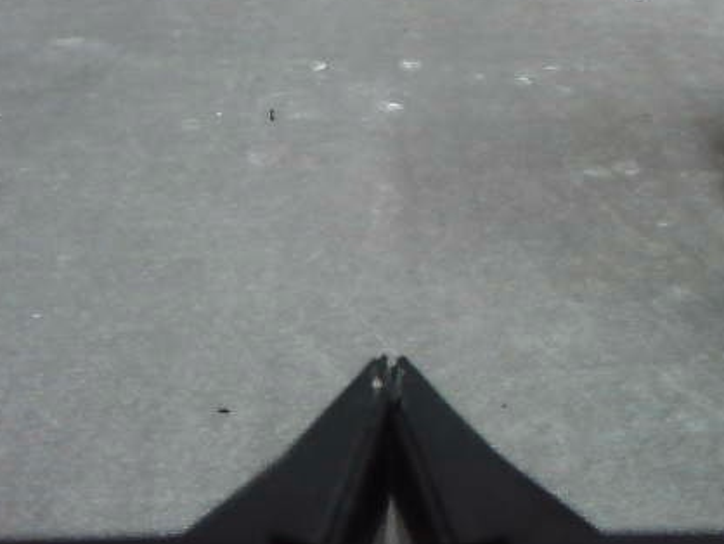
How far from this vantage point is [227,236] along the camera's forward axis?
37.8 centimetres

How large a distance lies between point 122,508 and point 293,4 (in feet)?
1.68

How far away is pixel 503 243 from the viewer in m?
0.37

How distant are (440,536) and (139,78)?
505 millimetres

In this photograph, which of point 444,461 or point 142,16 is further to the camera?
point 142,16

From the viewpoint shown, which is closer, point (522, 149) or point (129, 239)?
point (129, 239)

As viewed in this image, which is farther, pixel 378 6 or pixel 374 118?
pixel 378 6

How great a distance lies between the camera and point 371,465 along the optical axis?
10.3cm

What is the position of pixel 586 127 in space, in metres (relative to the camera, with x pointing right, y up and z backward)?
(0.138, 0.089, -0.476)

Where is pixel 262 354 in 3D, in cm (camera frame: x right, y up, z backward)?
(-3.9, -3.2, -31.3)

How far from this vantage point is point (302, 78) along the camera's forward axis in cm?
53.6

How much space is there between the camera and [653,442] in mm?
277

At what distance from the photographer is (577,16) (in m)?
0.64

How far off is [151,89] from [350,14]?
0.20m

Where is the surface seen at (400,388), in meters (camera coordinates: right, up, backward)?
(0.006, -0.017, -0.118)

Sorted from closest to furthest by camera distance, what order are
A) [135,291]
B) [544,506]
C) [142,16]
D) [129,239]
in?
[544,506] → [135,291] → [129,239] → [142,16]

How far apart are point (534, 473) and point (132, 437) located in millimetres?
138

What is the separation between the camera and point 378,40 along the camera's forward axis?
59.6 cm

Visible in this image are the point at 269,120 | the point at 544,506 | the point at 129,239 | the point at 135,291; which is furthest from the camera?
the point at 269,120

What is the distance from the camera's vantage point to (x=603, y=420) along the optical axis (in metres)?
0.28

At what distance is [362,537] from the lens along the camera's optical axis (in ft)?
0.32

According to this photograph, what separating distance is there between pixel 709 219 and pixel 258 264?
0.23 m

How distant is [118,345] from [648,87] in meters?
0.39
